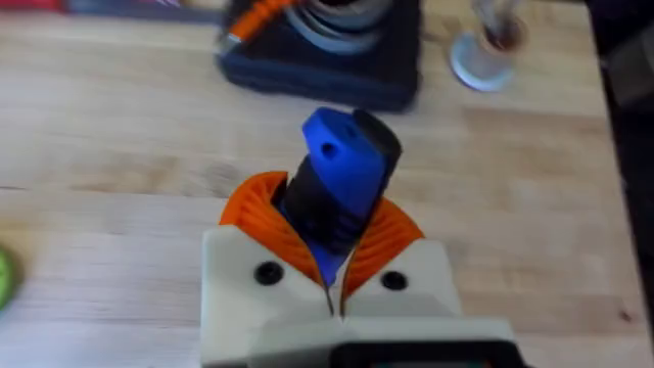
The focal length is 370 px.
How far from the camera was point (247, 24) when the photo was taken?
1.238ft

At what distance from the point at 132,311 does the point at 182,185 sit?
0.141 m

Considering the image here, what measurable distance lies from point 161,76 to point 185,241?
0.204 meters

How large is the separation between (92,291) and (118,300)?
28 mm

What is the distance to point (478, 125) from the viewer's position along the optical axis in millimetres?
497

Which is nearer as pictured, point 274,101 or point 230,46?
point 230,46

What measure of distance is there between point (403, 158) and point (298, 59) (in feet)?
0.574

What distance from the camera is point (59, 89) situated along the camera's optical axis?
43.4 centimetres

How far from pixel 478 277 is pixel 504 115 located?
0.221 metres

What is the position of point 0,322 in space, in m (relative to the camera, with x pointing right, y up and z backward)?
(-0.329, -0.143, -0.372)

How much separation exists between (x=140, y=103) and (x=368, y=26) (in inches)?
11.02

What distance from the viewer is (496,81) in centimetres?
48.7

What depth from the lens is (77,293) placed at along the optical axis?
38.7 cm

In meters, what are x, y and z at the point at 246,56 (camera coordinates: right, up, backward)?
(-0.092, 0.134, -0.409)

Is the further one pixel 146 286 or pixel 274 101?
pixel 274 101

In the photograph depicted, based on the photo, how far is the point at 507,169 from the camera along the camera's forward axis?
487mm

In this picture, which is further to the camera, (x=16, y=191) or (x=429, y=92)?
(x=429, y=92)

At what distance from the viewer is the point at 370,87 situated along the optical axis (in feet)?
1.390

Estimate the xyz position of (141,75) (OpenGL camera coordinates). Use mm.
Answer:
(-229, 125, -451)

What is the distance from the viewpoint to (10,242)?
390 millimetres

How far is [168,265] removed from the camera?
0.405 meters
